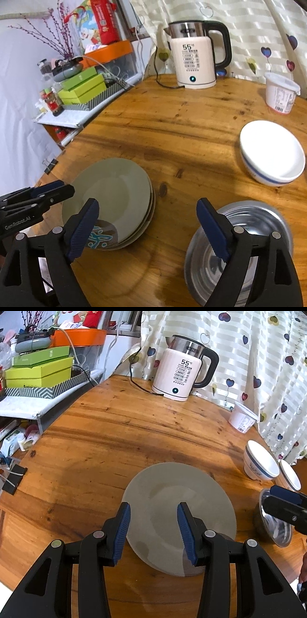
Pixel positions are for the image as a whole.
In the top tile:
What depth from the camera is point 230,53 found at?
0.34 metres

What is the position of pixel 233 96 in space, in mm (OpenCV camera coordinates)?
(241, -172, 365)

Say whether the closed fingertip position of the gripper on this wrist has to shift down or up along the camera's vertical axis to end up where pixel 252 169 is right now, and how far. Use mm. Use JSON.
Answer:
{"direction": "up", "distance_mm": 24}

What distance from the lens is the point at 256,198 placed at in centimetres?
16.7

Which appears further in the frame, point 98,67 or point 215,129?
point 98,67

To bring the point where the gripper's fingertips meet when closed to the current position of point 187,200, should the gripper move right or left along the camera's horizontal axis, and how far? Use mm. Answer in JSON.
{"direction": "right", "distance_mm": 53}

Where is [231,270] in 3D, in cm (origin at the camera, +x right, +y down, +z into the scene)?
(3.5, 4.9, 4.0)

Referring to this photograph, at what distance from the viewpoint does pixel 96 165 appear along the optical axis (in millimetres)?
244

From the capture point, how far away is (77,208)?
0.654 ft

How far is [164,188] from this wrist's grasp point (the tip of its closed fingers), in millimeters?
95

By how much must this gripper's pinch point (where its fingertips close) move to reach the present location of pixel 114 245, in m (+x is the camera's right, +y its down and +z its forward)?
(-0.041, 0.066, 0.016)

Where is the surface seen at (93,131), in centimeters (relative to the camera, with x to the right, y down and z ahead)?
(-17.3, -6.5, 39.3)

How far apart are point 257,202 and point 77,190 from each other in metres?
0.27

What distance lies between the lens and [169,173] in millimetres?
236

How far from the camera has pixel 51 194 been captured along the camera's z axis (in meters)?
0.14

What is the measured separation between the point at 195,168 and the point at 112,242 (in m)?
0.17

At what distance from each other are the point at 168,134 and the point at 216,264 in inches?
9.96

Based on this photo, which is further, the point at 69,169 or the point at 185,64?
the point at 185,64

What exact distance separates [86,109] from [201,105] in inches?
16.82

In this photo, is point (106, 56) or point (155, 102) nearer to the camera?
point (155, 102)

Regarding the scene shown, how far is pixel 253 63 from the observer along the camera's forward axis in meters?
0.41

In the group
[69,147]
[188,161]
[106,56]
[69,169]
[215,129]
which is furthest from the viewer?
[106,56]

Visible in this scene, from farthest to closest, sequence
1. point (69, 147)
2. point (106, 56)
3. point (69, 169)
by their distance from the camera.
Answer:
point (106, 56) → point (69, 147) → point (69, 169)

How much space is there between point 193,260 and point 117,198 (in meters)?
0.14

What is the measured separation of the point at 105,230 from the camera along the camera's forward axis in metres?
0.16

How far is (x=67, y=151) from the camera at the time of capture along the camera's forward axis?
1.183ft

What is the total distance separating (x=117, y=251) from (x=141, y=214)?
72 millimetres
